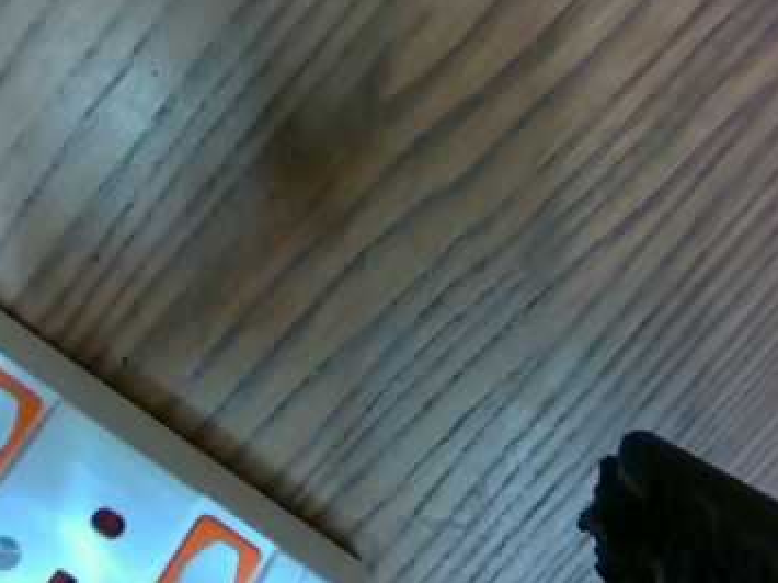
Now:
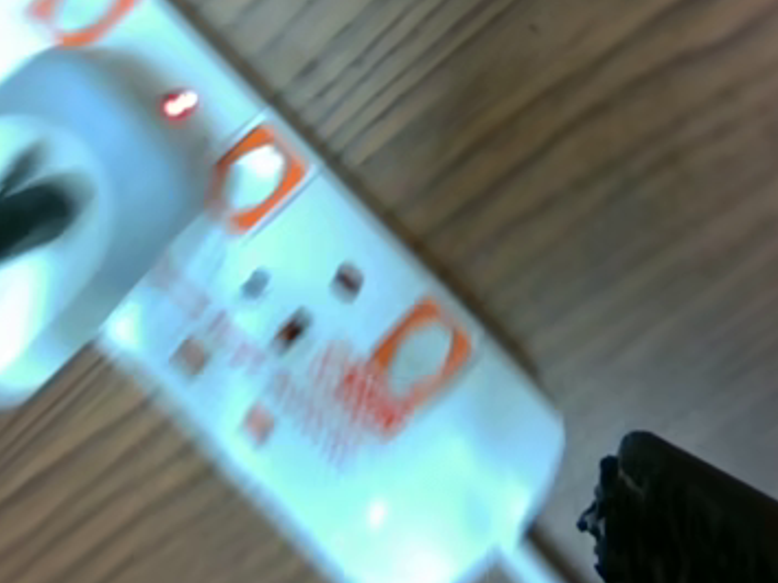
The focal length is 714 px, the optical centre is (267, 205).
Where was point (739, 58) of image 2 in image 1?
[480, 193]
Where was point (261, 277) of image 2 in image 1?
[8, 543]
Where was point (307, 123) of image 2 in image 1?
[53, 333]
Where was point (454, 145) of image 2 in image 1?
[215, 328]
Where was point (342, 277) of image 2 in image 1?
[100, 526]
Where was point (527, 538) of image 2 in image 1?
out of view
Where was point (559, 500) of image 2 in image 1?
out of view
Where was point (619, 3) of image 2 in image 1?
[352, 156]
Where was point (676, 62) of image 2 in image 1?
[420, 207]
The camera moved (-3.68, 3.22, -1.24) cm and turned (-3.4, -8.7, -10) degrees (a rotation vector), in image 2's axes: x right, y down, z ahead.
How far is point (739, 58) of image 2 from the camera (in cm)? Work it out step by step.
Match in image 1: (480, 193)
Lens distortion: small
Corrected for the turn = (480, 193) rotated by (3.4, 8.7, 10) degrees = (607, 198)
Shift in y = 198 - 58 = 140 px
Pixels from centre = 198 - 205 = -7 px
Depth = (focal length × move down - pixels from centre × move ahead) / shift = (714 × 3.22 - (-7) × (-1.24)) / 140 = (2299.08 - 8.68) / 140 = 2290.4 / 140 = 16.4 cm
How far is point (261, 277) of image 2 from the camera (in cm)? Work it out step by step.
Match in image 1: (8, 543)
Lens distortion: small
Corrected for the turn = (8, 543) rotated by (3.4, 8.7, 10) degrees = (83, 441)
Shift in x = 83 - 261 = -178 px
Pixels from centre = 83 - 267 = -184 px
Depth = (focal length × move right - pixels from centre × move ahead) / shift = (714 × (-3.68) - (-184) × (-1.24)) / (-178) = (-2627.52 - 228.16) / (-178) = -2855.68 / (-178) = 16.0 cm
